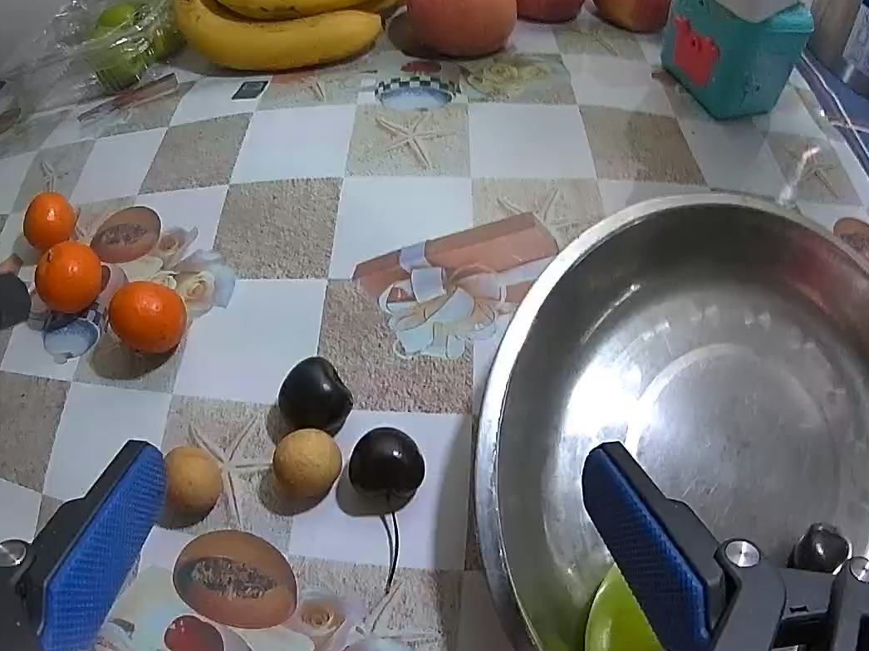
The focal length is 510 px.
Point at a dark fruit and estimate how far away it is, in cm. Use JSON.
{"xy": [315, 399], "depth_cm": 18.6}
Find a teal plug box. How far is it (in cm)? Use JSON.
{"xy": [735, 66], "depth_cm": 21.5}
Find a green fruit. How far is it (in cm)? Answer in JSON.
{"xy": [624, 647], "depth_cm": 11.7}
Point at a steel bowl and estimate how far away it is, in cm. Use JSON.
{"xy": [721, 335], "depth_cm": 18.8}
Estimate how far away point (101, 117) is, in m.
0.344
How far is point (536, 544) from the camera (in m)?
0.154
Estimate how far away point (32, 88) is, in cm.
37.6
